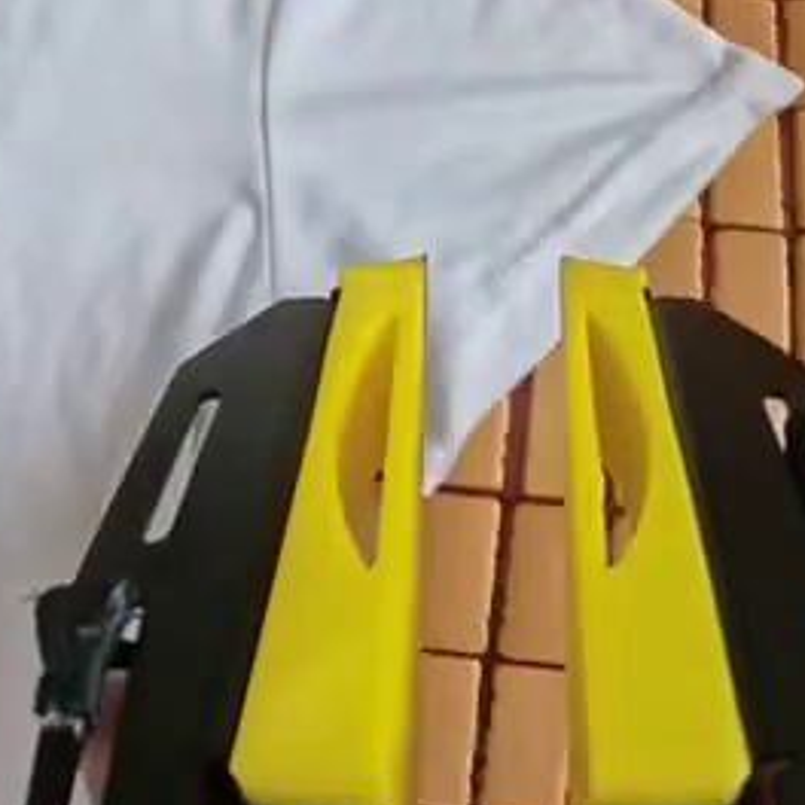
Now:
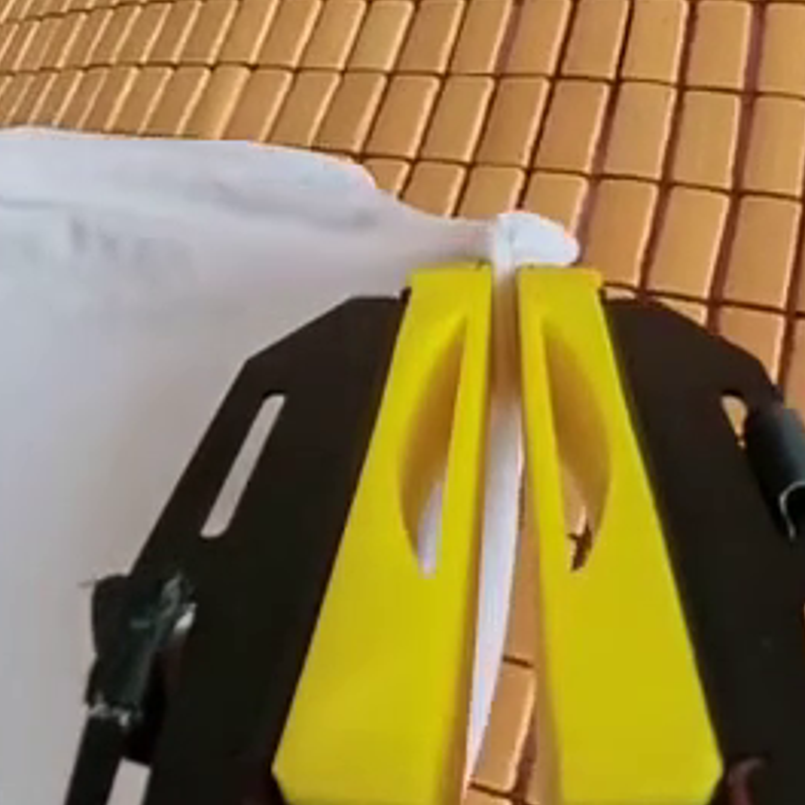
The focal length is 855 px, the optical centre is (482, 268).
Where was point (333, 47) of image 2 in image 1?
out of view
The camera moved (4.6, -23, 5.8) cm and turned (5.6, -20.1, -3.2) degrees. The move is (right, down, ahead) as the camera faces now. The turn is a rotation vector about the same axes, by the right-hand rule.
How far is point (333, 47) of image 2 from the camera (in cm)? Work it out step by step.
Match in image 1: out of view, so can't triangulate
Depth ≈ 31.3 cm
